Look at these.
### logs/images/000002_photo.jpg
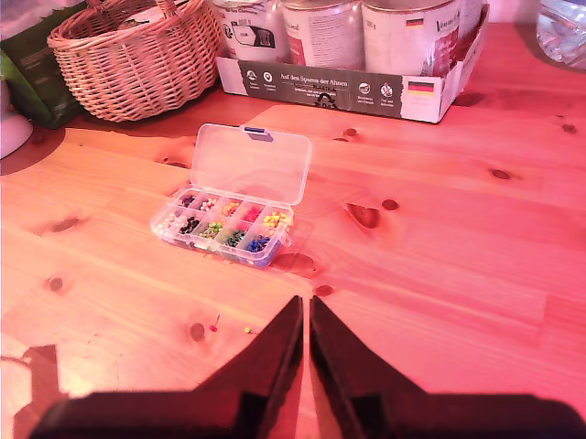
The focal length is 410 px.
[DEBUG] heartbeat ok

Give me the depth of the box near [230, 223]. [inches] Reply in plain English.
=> It's 15.0 inches away.
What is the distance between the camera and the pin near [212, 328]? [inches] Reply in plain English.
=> Depth: 12.5 inches.
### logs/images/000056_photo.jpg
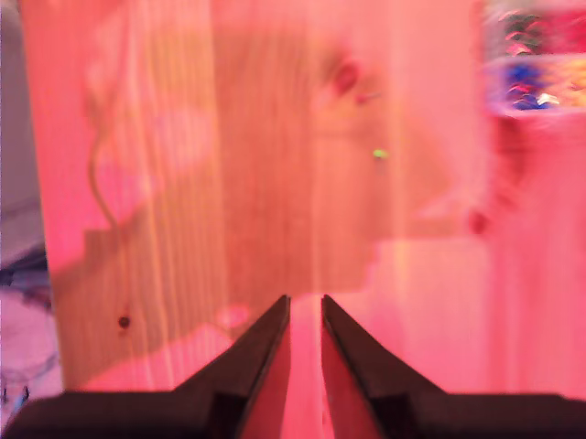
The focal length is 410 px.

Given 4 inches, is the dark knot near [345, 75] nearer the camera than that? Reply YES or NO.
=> NO.
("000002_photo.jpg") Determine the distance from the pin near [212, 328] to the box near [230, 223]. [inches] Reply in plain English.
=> roughly 4.1 inches
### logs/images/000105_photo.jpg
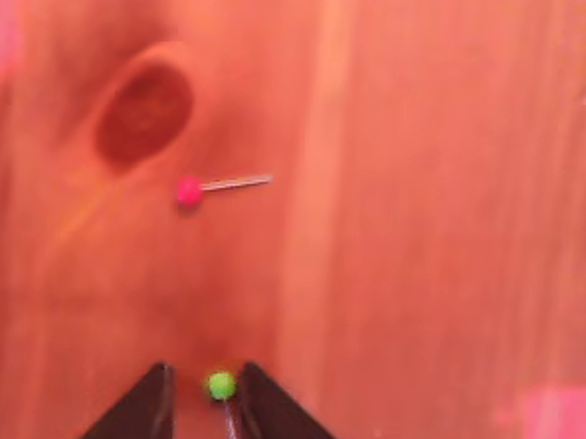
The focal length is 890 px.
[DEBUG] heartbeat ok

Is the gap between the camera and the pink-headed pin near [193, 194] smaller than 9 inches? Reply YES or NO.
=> YES.
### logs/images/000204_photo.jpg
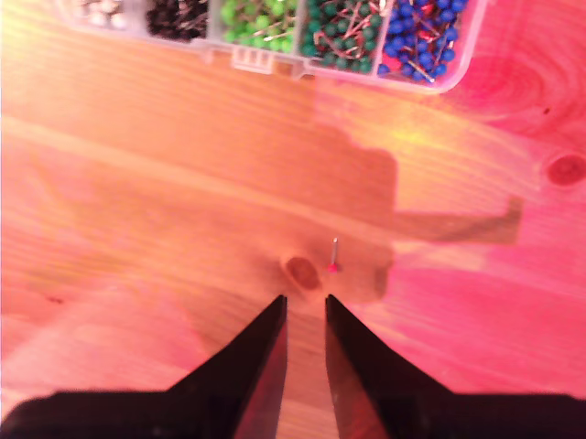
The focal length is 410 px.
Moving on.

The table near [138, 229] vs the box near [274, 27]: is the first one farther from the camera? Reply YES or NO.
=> YES.
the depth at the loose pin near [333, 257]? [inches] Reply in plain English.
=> Roughly 6.5 inches.
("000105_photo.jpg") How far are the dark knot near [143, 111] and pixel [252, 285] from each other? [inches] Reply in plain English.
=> About 1.2 inches apart.
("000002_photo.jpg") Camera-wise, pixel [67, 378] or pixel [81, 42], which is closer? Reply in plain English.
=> Pixel [67, 378] is nearer the lens.
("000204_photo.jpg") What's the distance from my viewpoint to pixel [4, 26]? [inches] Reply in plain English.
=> I'd say 5.7 inches.
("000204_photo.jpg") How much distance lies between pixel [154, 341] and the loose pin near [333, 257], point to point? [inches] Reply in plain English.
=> Best guess: 3.6 inches.
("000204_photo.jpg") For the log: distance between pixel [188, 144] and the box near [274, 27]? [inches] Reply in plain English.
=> 2.1 inches
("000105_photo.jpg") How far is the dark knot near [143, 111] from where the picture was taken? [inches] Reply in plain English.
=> Approximately 4.9 inches.
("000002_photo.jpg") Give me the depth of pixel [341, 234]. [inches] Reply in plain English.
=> It's about 14.3 inches away.
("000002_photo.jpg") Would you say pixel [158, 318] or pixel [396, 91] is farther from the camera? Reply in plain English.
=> It's pixel [396, 91].
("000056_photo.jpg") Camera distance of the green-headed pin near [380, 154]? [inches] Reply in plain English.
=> Roughly 8.4 inches.
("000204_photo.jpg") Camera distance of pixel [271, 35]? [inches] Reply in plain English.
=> It's roughly 5.0 inches from the lens.
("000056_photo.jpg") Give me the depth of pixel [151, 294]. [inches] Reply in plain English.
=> Estimated at 8.3 inches.
